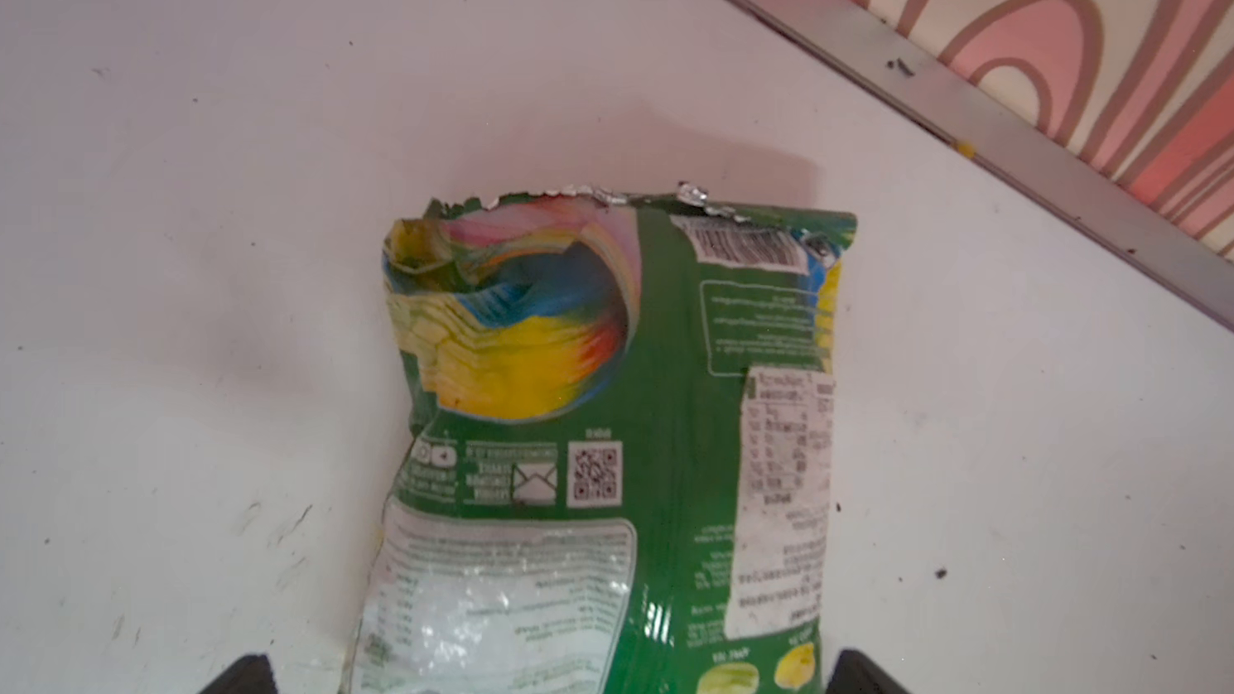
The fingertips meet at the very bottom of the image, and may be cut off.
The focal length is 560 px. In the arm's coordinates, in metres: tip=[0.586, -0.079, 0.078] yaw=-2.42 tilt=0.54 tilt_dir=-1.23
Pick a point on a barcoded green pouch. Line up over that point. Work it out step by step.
Barcoded green pouch: pixel (581, 665)
Where the gripper would land: (516, 638)
Error right in the image ≈ 0.015 m
Error up in the image ≈ -0.008 m
Image right, in the arm's axes = (cos(yaw), sin(yaw)) = (cos(-2.42), sin(-2.42)) = (-0.751, -0.661)
Image up, in the arm's axes = (-sin(yaw), cos(yaw)) = (0.661, -0.751)
Move = error right × image right + error up × image up = 0.015 × (-0.751, -0.661) + (-0.008) × (0.661, -0.751) = (-0.017, -0.004) m
New position = tip + move = (0.586, -0.079) + (-0.017, -0.004) = (0.569, -0.083) m
Length of the move = √((-0.017)² + (-0.004)²) = 0.017 m
Lined up before moving (within 0.02 m)? 0.017 < 0.02, so yes
